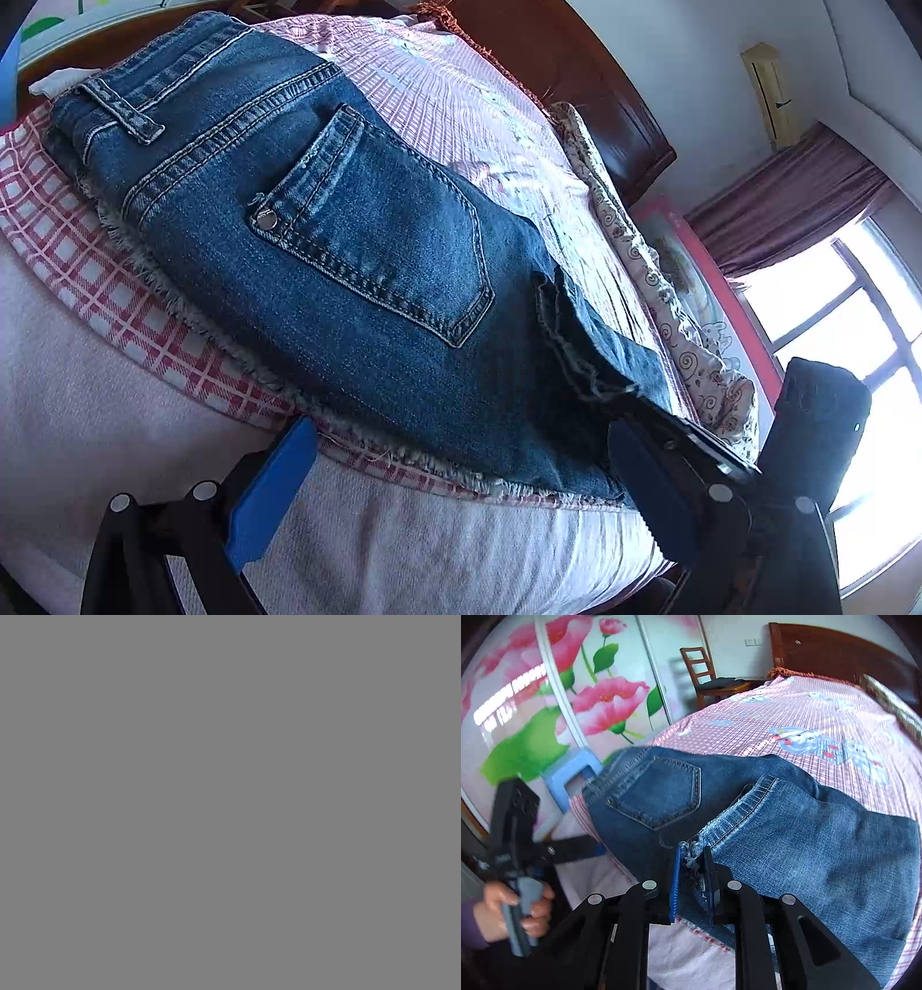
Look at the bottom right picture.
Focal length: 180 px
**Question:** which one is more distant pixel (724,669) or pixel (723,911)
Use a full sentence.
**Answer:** Of pixel (724,669) and pixel (723,911), the one farther from the camera is pixel (724,669).

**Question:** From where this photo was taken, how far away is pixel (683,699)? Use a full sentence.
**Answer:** Pixel (683,699) sits 146.3 centimetres from the camera.

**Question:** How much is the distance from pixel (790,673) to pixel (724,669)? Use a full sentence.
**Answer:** In the real scene, pixel (790,673) and pixel (724,669) are separated by 99.5 centimetres, point to point.

